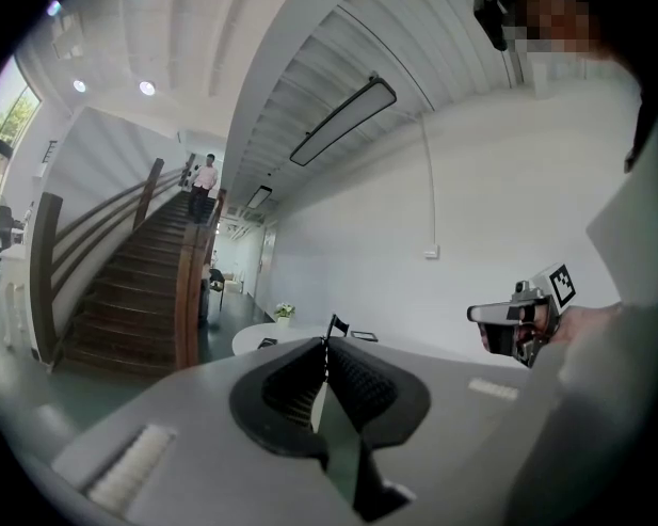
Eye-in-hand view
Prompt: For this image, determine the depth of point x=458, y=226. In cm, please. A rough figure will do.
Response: Around 85cm.

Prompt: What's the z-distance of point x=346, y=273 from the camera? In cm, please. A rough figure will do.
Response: I'd say 158cm.

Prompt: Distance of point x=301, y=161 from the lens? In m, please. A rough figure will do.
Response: Roughly 1.55m.

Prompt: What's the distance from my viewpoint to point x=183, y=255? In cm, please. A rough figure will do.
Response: I'd say 84cm.

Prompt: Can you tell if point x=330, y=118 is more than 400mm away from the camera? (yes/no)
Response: Yes

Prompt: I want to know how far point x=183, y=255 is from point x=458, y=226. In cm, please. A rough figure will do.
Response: About 178cm, straight-line.

